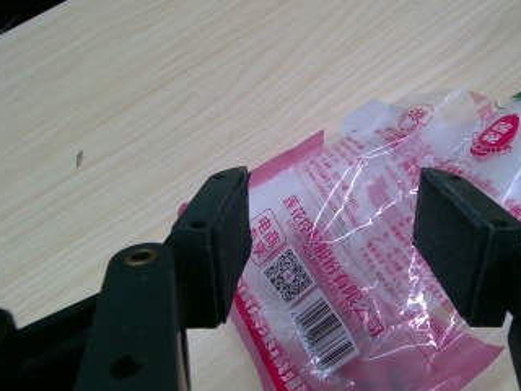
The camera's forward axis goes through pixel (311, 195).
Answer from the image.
1. Estimate where the barcode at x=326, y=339 is relative to the camera in 3D, returning x, y, z in cm with axes x right, y down, z forward.
(0.7, 6.9, 16.9)
